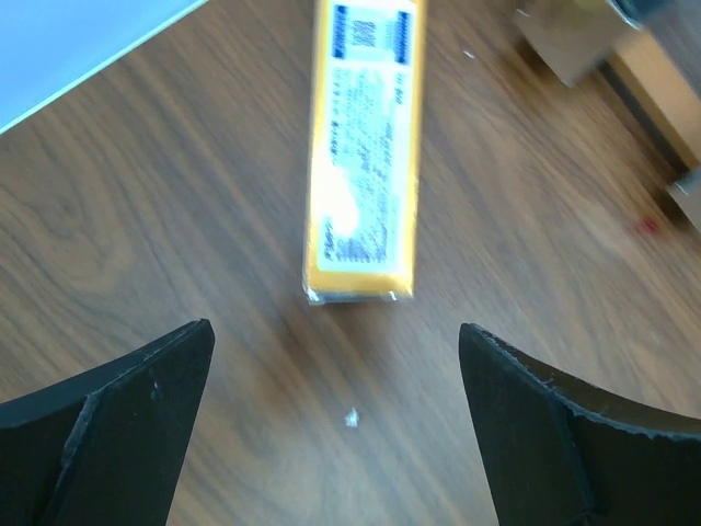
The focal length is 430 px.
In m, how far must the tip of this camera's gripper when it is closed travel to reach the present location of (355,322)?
0.075

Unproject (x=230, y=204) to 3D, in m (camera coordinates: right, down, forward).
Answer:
(-0.066, -0.032, 0.220)

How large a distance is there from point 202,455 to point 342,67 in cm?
19.9

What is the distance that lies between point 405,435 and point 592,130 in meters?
0.193

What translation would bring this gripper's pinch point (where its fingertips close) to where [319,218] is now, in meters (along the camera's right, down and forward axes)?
(-0.008, -0.045, 0.033)

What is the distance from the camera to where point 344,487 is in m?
0.221

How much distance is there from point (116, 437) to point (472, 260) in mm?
182

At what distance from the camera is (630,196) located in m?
0.233

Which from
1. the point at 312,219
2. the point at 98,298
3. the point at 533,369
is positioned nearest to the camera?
the point at 533,369

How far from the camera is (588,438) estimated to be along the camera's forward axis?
0.223 feet

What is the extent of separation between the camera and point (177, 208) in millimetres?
219

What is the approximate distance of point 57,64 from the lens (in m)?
0.213

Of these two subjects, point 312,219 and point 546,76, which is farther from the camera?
point 546,76

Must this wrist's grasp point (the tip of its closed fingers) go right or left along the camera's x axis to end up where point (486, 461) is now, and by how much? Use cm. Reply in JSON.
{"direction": "right", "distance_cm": 4.5}

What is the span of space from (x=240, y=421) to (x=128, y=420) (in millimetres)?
132

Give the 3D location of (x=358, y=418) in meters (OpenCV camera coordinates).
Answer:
(0.001, 0.079, 0.222)

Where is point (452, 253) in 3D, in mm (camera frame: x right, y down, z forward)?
(51, -7, 227)

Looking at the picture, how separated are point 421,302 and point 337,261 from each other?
6.4 centimetres

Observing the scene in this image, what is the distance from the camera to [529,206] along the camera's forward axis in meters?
0.230

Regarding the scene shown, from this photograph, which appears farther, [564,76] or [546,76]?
[546,76]

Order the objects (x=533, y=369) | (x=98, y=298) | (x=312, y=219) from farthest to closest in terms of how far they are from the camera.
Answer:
(x=98, y=298)
(x=312, y=219)
(x=533, y=369)

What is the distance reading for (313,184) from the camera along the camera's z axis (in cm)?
18.1

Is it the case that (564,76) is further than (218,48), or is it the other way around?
(218,48)

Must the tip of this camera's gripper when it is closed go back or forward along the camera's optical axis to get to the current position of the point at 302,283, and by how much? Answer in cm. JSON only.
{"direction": "forward", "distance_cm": 7.3}

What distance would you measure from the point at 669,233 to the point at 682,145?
4.9cm

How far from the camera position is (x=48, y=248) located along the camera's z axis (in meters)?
0.214

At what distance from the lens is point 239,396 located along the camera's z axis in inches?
8.61
